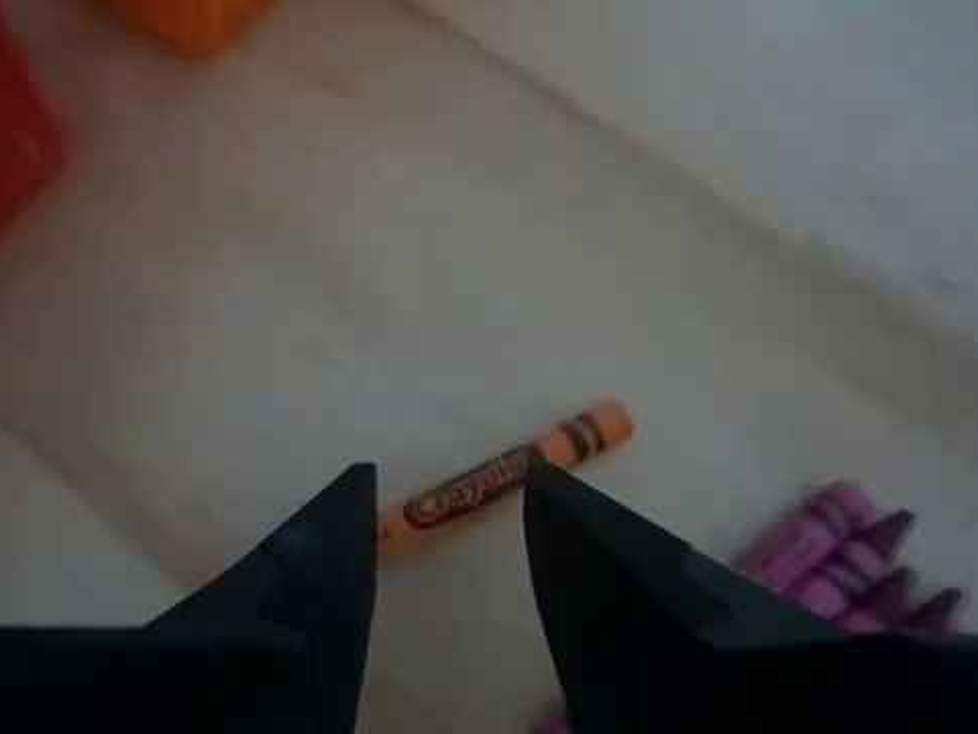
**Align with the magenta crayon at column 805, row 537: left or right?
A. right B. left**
A

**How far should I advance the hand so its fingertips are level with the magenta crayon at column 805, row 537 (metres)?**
0.011 m

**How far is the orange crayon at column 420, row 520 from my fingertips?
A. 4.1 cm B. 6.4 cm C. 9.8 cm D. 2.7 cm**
D

